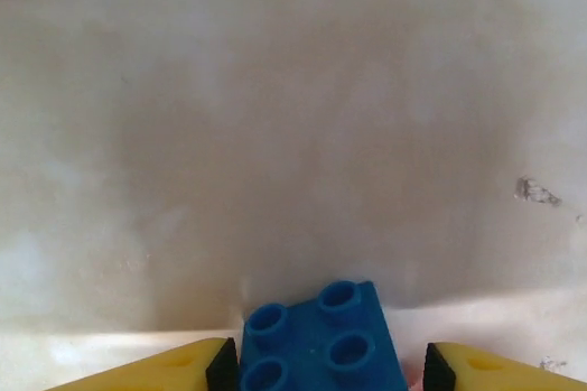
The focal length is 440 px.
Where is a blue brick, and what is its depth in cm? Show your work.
Position in the image: (324, 376)
Endpoints: (240, 373), (402, 373)
Span in the image = 402 − 240 = 162 px
Real span ≈ 2.9 cm
Depth = focal length × real span ÷ span in the image = 440 × 2.9 ÷ 162 = 7.9 cm
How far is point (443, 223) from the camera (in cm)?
9.7
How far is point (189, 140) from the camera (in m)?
0.084
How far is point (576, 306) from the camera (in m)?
0.110
